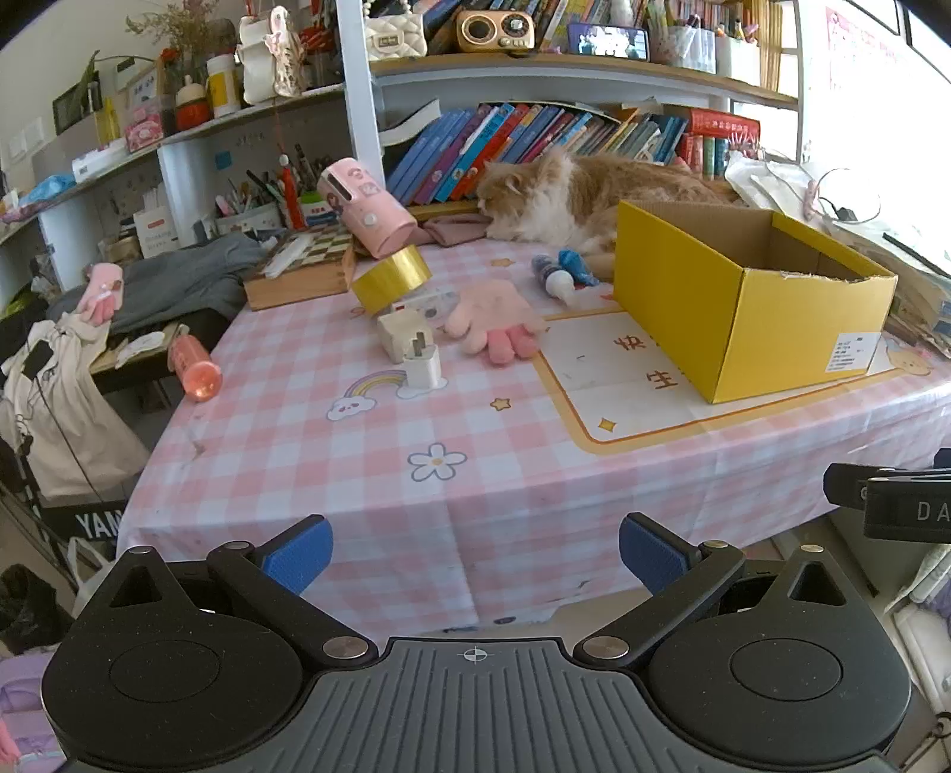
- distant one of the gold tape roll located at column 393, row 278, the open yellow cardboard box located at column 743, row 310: The gold tape roll
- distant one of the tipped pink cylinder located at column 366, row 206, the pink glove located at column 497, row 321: The tipped pink cylinder
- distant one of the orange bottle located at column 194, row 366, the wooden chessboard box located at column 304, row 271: The wooden chessboard box
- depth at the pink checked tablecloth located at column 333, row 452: 0.320 metres
